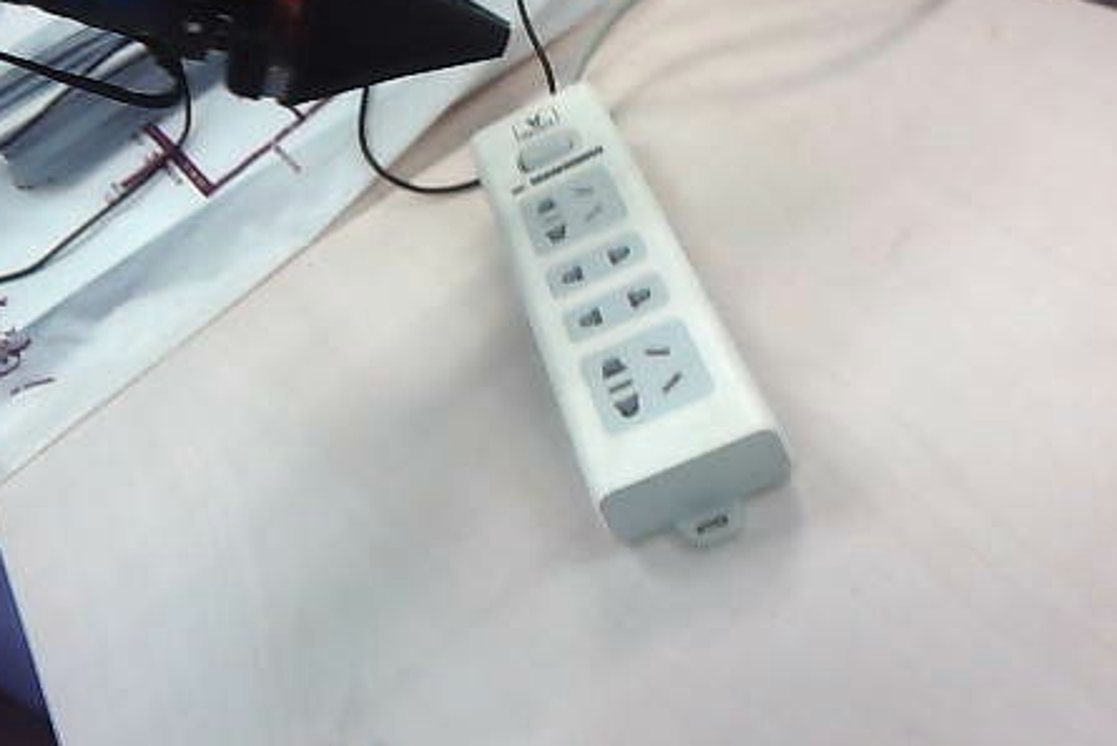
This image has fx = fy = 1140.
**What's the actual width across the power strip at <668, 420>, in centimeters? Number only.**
5.5

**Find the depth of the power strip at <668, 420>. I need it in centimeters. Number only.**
32.8

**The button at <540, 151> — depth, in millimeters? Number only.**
437

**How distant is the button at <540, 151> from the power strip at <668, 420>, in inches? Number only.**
5.8

